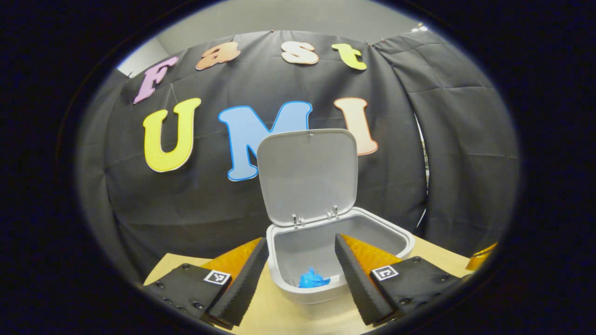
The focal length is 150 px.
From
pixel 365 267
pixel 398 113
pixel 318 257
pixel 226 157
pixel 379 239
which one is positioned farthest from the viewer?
pixel 398 113

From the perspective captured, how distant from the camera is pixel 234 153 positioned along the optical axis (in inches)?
29.92

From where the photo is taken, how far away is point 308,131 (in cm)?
37.5

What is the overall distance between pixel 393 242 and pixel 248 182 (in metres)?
0.73

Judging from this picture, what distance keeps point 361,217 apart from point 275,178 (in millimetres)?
300

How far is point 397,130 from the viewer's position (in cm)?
88.8

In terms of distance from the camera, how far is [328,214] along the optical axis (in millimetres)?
452

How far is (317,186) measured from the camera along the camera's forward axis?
425 mm

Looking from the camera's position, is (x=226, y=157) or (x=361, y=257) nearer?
(x=361, y=257)

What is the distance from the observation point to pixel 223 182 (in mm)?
755

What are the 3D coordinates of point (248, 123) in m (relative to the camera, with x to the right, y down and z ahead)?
(-0.271, -0.302, 0.768)

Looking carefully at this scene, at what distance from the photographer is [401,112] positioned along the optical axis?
35.03 inches

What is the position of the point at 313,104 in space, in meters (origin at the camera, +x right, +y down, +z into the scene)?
(0.097, -0.462, 0.841)

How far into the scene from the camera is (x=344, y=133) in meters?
0.39

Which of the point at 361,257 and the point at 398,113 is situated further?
the point at 398,113

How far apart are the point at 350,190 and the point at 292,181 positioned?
19.2 centimetres

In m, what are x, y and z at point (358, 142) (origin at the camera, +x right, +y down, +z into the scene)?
(0.397, -0.206, 0.896)

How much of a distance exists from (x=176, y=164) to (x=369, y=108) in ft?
4.38

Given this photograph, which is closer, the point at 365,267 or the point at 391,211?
the point at 365,267

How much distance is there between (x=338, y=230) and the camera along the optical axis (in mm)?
456

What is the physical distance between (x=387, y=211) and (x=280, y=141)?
0.97 meters

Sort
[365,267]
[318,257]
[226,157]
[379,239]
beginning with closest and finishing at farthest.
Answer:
[365,267] → [379,239] → [318,257] → [226,157]

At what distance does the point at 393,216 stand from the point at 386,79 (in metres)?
1.27
